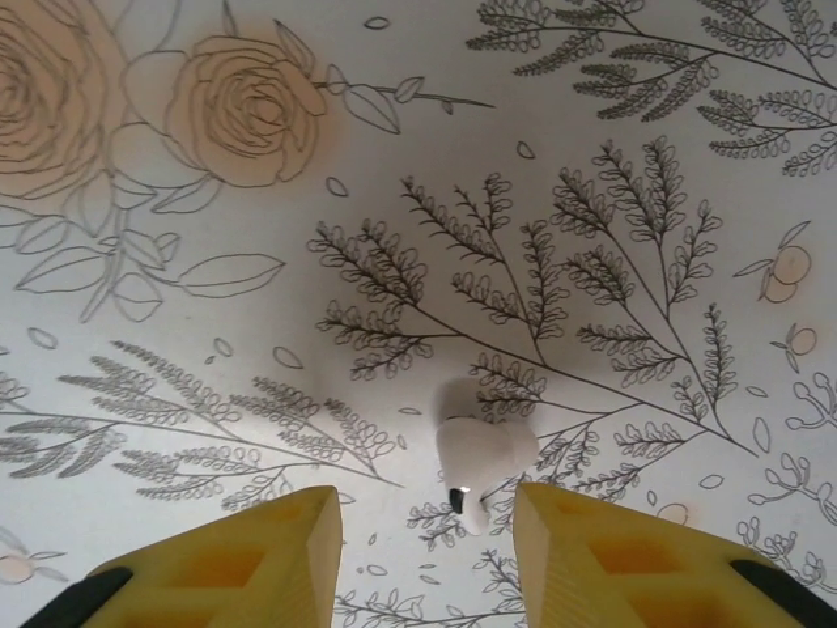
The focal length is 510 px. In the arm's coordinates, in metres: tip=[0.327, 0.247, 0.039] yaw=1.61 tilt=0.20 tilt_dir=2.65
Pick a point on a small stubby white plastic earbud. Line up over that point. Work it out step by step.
Small stubby white plastic earbud: pixel (480, 452)
Where the gripper would land: (415, 440)
Error right in the image ≈ 0.013 m
Error up in the image ≈ 0.000 m
Image right, in the arm's axes = (cos(yaw), sin(yaw)) = (cos(1.61), sin(1.61)) = (-0.039, 0.999)
Image up, in the arm's axes = (-sin(yaw), cos(yaw)) = (-0.999, -0.039)
Move = error right * image right + error up * image up = 0.013 * (-0.039, 0.999) + 0.000 * (-0.999, -0.039) = (-0.001, 0.013) m
New position = tip + move = (0.327, 0.247) + (-0.001, 0.013) = (0.326, 0.260) m
Distance to move = sqrt((-0.001)^2 + 0.013^2) = 0.013 m
Lined up to begin with (within 0.02 m)? 0.013 < 0.02, so yes
